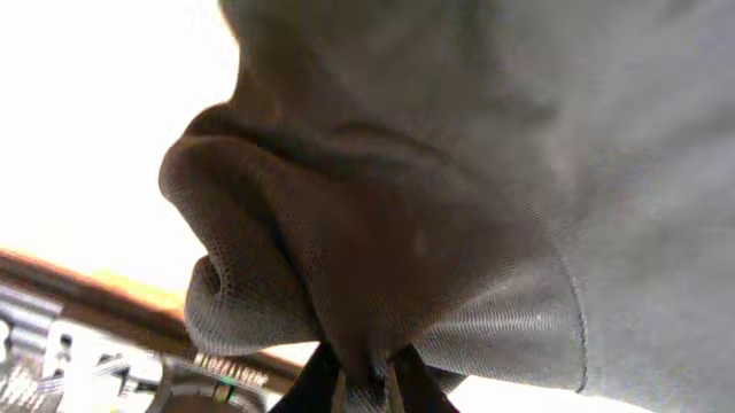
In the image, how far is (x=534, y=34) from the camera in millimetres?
134

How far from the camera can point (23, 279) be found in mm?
210

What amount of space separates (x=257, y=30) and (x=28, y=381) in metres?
0.273

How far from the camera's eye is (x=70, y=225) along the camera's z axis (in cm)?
20.2

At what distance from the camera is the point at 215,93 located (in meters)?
0.159

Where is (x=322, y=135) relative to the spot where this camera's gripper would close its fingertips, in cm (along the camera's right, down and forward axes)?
(-1.8, -6.3, 5.5)

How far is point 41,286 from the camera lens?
212 millimetres

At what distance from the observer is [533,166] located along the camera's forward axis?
0.530 ft

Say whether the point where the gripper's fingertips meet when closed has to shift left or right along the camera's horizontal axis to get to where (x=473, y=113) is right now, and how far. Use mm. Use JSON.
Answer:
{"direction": "right", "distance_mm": 43}

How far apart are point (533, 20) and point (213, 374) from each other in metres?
0.235

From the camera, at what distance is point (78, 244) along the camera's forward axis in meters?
0.209

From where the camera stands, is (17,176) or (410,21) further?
(17,176)

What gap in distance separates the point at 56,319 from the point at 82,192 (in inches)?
3.04

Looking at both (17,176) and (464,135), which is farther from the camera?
(17,176)

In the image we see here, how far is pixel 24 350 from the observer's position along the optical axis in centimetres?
22.5

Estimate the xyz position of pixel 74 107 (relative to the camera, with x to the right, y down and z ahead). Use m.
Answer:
(-0.132, -0.045, 0.165)

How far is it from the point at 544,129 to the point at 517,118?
1.3 centimetres

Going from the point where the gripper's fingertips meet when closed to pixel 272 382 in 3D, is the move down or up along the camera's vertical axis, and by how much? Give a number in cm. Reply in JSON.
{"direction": "down", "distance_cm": 7.3}

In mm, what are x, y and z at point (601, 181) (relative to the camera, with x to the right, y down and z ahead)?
(103, -11, 164)

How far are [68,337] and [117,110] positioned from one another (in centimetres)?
14.3

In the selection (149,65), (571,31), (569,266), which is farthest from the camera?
(569,266)

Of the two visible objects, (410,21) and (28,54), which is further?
(28,54)

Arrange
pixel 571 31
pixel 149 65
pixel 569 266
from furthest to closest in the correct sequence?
pixel 569 266, pixel 149 65, pixel 571 31

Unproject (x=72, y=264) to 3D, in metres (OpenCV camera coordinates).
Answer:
(-0.174, 0.033, 0.217)

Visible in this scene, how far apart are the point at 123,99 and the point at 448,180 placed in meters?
0.147

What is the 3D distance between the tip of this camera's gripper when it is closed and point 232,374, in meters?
0.160

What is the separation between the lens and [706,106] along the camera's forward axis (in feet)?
0.474
